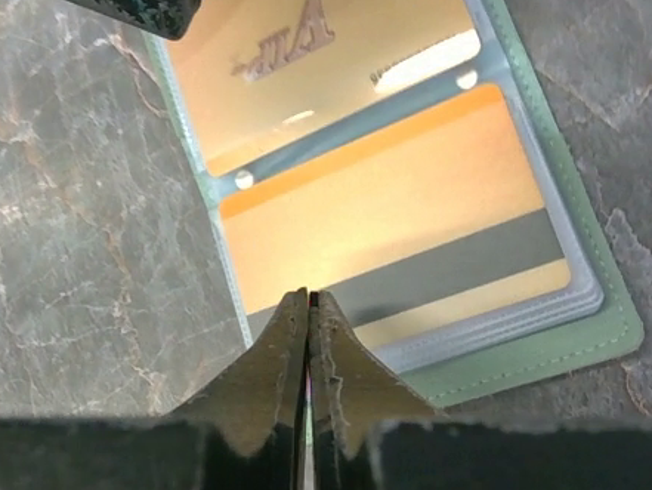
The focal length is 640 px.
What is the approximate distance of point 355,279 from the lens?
6.79 inches

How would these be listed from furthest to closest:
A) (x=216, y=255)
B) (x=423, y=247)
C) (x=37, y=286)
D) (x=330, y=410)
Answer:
(x=37, y=286) → (x=216, y=255) → (x=423, y=247) → (x=330, y=410)

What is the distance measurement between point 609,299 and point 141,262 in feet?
0.471

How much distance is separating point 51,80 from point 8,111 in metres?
0.023

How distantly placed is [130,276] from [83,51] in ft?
0.264

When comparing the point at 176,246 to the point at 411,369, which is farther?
the point at 176,246

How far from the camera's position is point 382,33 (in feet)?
0.561

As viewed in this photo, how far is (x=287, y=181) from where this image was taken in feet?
0.591

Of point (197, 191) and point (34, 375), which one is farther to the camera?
point (34, 375)

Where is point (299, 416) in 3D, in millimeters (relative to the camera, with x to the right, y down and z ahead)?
(-4, 23, 86)

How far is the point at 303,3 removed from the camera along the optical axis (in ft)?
0.586

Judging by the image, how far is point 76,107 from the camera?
222mm

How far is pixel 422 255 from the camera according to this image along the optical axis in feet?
0.543

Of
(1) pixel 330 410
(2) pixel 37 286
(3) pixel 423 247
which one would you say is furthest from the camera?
(2) pixel 37 286

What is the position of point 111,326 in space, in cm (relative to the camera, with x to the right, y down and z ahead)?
(-7.4, 2.8, 21.9)

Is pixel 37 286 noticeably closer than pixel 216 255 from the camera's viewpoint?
No

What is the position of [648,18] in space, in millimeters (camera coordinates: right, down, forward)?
(80, -57, 159)

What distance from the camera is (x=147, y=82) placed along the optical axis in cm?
21.1

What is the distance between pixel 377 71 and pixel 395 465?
0.151 meters

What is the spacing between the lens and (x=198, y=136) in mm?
191

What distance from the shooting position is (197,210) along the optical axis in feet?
0.674

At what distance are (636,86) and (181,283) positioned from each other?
14.4 cm

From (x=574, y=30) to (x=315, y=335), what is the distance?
0.360 feet
